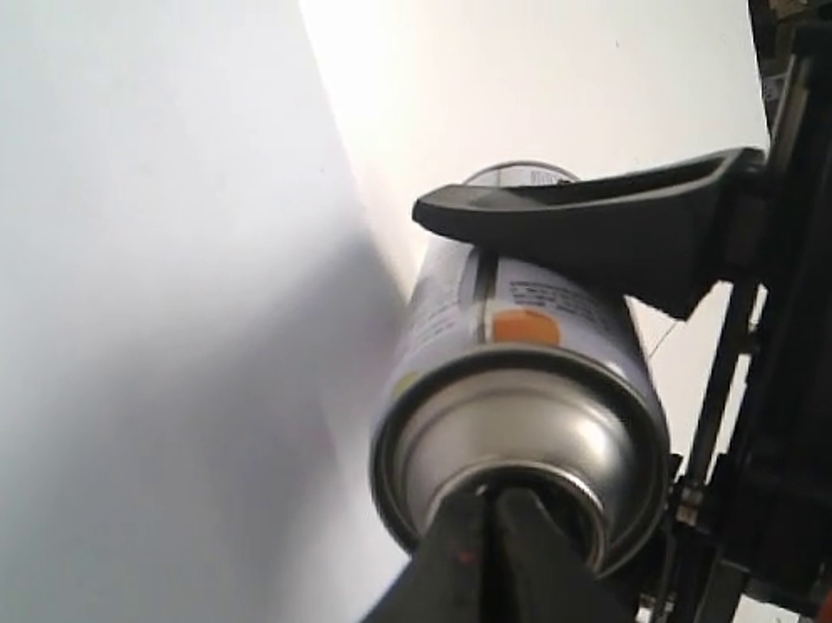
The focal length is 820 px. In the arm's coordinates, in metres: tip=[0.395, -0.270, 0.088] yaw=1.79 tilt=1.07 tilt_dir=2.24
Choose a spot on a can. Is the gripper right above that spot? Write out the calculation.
Can: at (521, 386)
Going straight down, the gripper lands at: (43, 522)
Gap right in the picture: about 0.016 m
Gap up in the picture: about 0.029 m
Picture right, in the arm's axes = (cos(yaw), sin(yaw)) = (cos(1.79), sin(1.79)) = (-0.217, 0.976)
Picture up, in the arm's axes = (-sin(yaw), cos(yaw)) = (-0.976, -0.217)
Move = gap right * picture right + gap up * picture up = 0.016 * (-0.217, 0.976) + 0.029 * (-0.976, -0.217) = (-0.032, 0.009) m
Target = tip + move = (0.395, -0.270) + (-0.032, 0.009) = (0.363, -0.261) m
Distance to move = sqrt((-0.032)^2 + 0.009^2) = 0.033 m
Lined up (within 0.02 m)? 0.033 >= 0.02, so no
